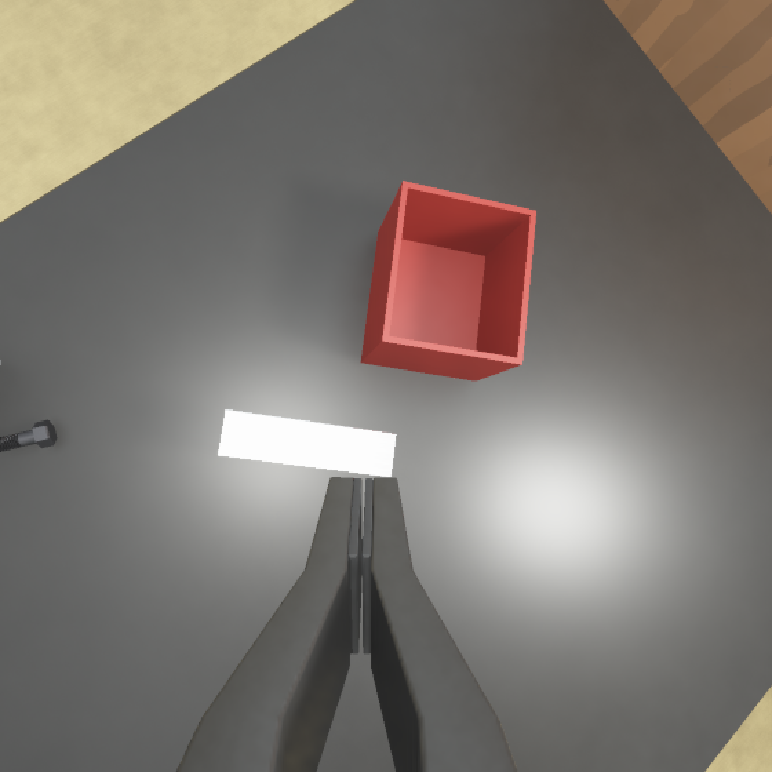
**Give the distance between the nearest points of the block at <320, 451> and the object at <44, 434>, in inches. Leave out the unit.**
3.5

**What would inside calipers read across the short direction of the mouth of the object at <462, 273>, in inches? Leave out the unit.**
2.7

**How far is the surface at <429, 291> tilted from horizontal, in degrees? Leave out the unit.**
0

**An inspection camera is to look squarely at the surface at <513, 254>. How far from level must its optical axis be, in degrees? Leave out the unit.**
0

